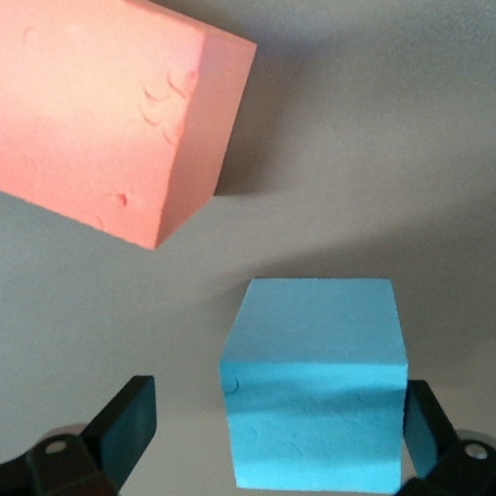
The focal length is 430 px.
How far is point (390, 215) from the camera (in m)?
0.175
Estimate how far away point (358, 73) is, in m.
0.156
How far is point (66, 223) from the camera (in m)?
0.188
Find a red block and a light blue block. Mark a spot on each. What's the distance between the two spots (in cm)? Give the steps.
Red block: at (103, 94), depth ≈ 10.7 cm
Light blue block: at (315, 365), depth ≈ 13.3 cm
Difference in the image plane ≈ 9.4 cm
Depth difference = 13.3 - 10.7 = 2.6 cm
Straight-line distance = sqrt(difference in the image plane^2 + depth difference^2) = sqrt(9.4^2 + 2.6^2) = 9.8 cm
